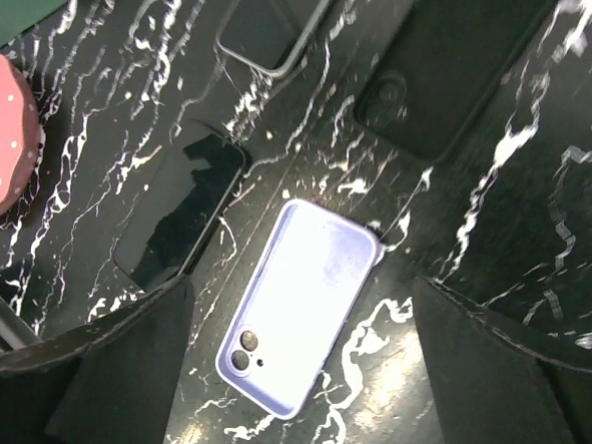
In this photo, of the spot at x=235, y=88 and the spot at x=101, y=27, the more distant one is the spot at x=101, y=27.
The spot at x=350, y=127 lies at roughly 28 cm from the camera.
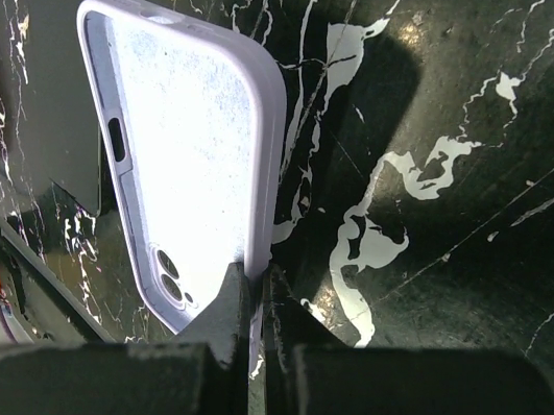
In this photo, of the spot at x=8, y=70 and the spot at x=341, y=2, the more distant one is the spot at x=8, y=70.
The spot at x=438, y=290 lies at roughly 13 cm from the camera.
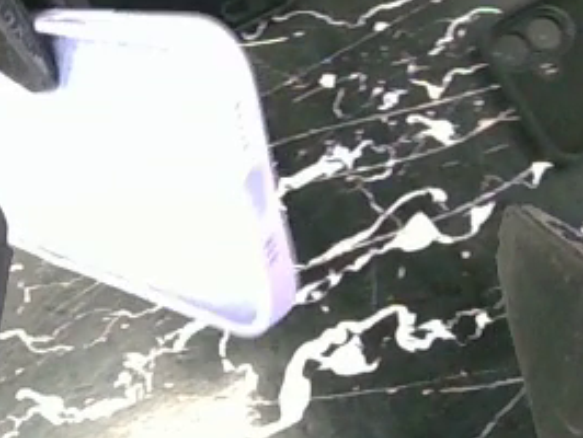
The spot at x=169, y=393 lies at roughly 38 cm from the camera.
